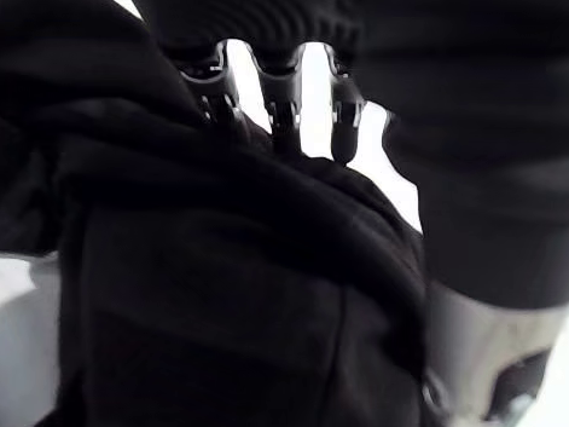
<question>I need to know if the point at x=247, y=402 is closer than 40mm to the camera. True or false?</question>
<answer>False.</answer>
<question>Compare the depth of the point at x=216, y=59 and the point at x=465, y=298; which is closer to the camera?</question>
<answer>point at x=465, y=298</answer>
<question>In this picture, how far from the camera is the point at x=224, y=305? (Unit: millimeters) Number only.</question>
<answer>105</answer>
